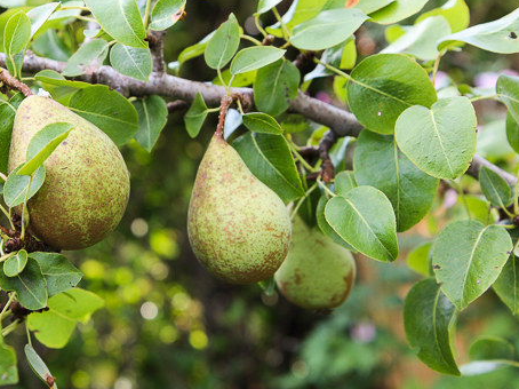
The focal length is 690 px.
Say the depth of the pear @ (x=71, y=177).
0.335m

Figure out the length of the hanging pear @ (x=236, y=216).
0.104m

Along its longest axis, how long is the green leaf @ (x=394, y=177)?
0.061m

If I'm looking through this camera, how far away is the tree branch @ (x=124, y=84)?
0.434m

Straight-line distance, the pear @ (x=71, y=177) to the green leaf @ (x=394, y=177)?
0.193m

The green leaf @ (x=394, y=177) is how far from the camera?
0.404m

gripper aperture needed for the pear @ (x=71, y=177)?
0.059m

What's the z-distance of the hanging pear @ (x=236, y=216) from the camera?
0.384m

